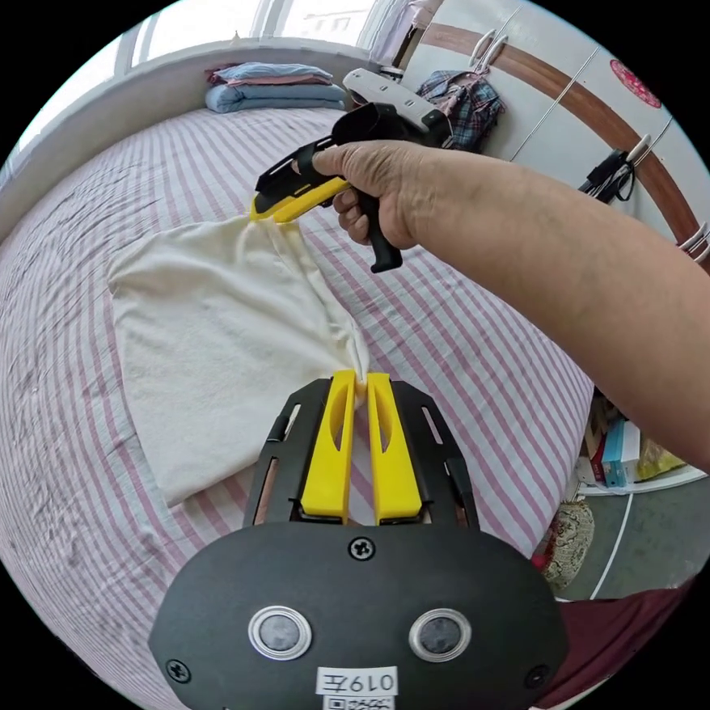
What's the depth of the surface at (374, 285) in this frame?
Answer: 28.3 cm
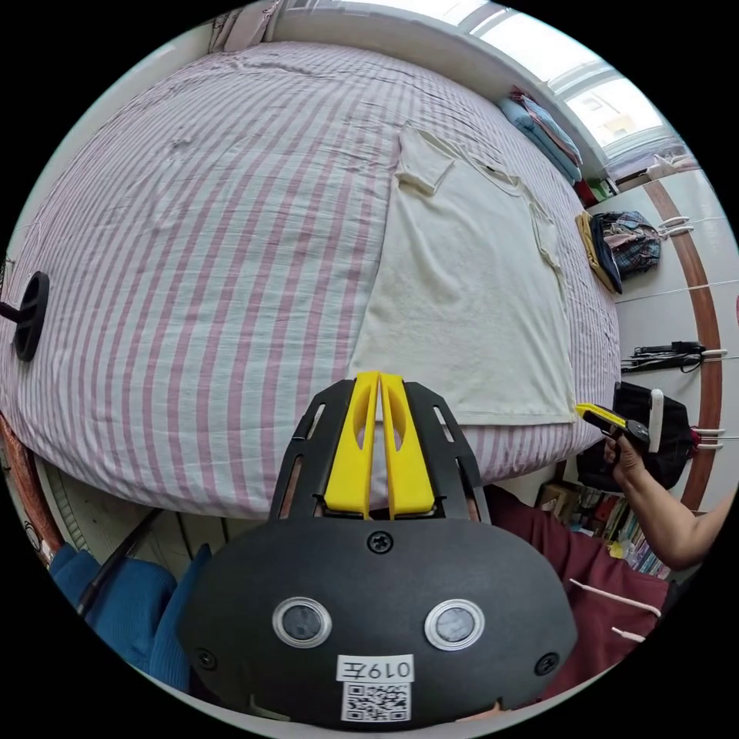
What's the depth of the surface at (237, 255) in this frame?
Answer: 19.3 cm
